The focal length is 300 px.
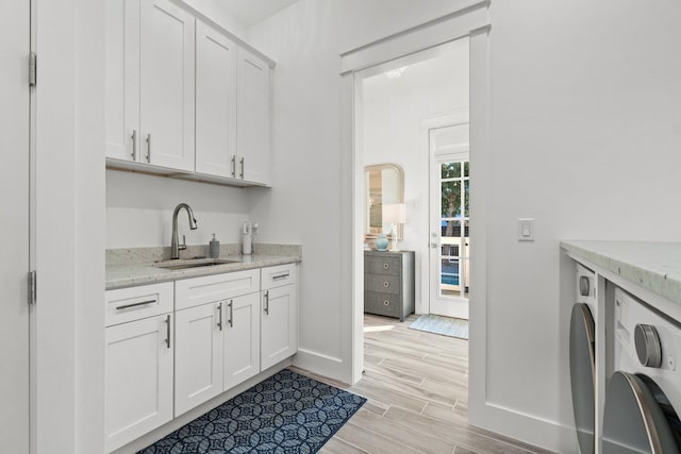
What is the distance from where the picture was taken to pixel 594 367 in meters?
0.96

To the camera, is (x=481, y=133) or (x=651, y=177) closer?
(x=651, y=177)

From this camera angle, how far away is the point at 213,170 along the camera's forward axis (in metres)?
2.12

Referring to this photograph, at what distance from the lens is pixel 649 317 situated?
1.96ft

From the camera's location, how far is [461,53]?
3.11 metres

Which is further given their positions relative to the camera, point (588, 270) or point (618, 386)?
point (588, 270)

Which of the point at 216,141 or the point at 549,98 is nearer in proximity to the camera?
the point at 549,98

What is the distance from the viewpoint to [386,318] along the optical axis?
146 inches

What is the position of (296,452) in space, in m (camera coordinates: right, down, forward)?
(-0.21, 1.08, 1.46)

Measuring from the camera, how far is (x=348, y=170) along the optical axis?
7.05ft

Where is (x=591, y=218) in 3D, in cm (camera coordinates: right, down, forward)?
(117, -4, 142)

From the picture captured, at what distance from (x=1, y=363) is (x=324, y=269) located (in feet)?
5.45

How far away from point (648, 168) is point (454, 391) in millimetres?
1620

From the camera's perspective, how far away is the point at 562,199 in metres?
1.48

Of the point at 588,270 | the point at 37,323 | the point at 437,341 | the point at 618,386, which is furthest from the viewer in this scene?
the point at 437,341

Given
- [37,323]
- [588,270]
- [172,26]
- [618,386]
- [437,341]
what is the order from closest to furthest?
[618,386]
[37,323]
[588,270]
[172,26]
[437,341]

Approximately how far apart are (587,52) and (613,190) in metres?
0.66

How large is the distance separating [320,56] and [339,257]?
1.52m

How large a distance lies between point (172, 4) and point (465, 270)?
3.64m

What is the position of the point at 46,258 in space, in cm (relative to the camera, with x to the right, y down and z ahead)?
(-85, 9, 88)

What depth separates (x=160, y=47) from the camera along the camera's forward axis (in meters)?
1.81

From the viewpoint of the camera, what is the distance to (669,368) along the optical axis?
0.48 m

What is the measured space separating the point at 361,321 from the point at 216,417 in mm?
1061
